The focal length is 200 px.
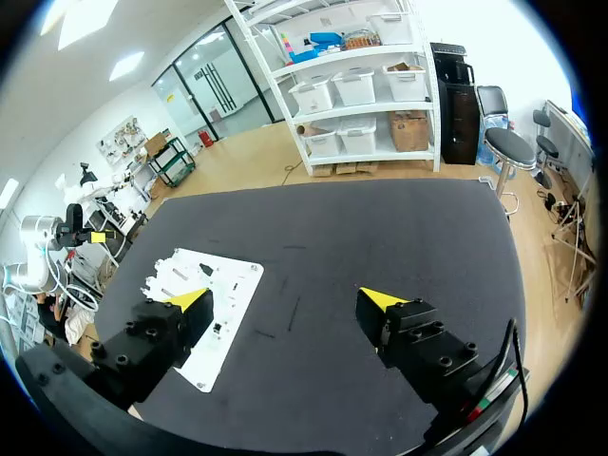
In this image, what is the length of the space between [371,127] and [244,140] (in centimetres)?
227.5

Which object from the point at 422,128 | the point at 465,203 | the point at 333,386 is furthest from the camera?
the point at 422,128

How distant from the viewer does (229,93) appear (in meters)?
2.741

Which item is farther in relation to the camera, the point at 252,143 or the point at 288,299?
the point at 252,143

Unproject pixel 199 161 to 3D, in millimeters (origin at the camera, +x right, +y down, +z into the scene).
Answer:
(-1665, -1097, 3225)

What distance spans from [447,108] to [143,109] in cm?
449.3

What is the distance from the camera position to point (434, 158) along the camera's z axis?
111.6 centimetres

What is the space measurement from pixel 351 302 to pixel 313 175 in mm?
1489

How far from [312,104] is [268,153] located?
113.2 cm

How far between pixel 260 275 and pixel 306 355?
0.161 meters

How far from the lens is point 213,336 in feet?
0.928

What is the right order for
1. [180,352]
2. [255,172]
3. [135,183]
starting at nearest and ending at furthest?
[180,352] < [255,172] < [135,183]

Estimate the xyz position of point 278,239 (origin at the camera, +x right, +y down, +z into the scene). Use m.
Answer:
(-0.027, 0.035, 0.392)

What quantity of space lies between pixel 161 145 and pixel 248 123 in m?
1.552

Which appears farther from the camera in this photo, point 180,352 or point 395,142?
point 395,142

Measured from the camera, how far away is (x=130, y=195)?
2.597 m

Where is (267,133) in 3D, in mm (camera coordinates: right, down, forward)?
(-378, -1319, 2777)

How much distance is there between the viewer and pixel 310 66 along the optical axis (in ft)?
3.311

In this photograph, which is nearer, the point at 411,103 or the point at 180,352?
the point at 180,352

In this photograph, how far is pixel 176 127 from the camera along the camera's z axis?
3345 millimetres

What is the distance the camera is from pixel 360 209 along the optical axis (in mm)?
366

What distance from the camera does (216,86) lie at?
8.738ft

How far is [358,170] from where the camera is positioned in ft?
4.817
